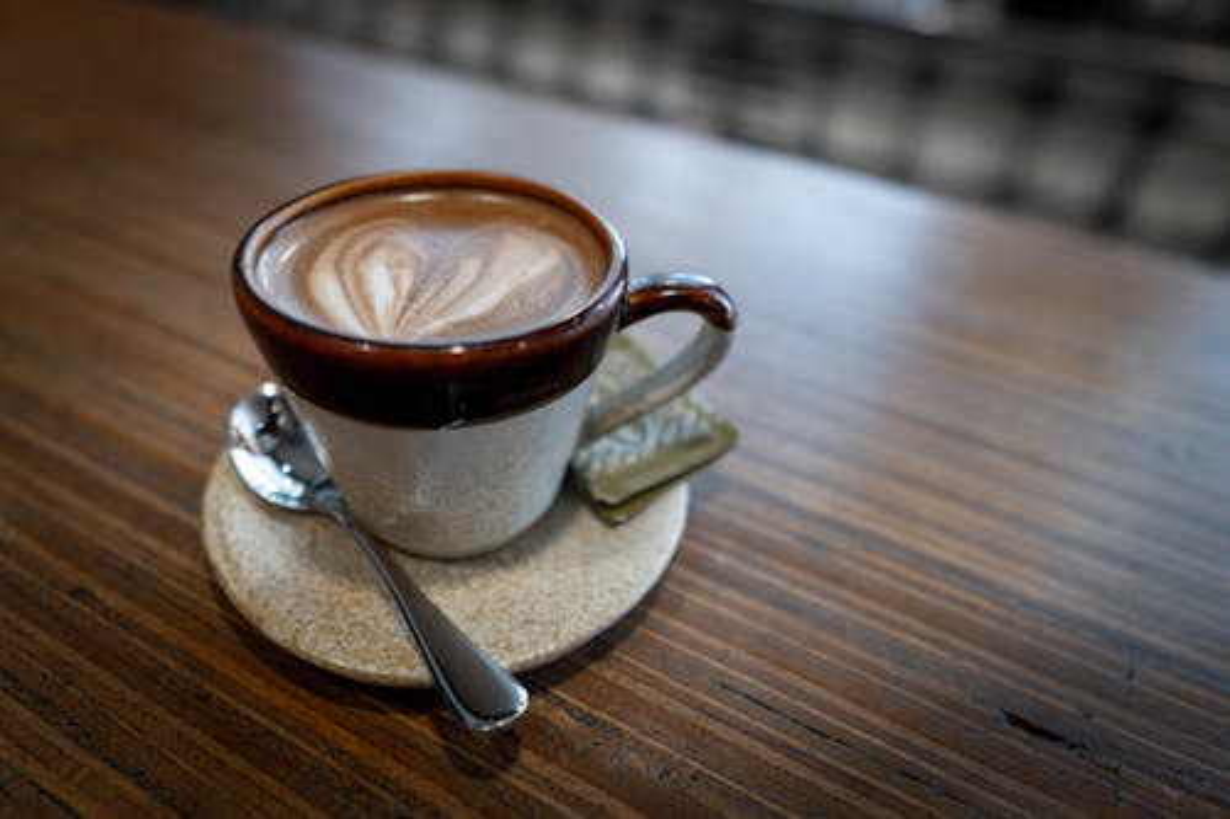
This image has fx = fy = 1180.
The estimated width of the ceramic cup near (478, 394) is 0.097m.
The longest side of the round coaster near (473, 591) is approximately 0.106m.
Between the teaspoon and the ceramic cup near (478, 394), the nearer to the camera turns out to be the ceramic cup.
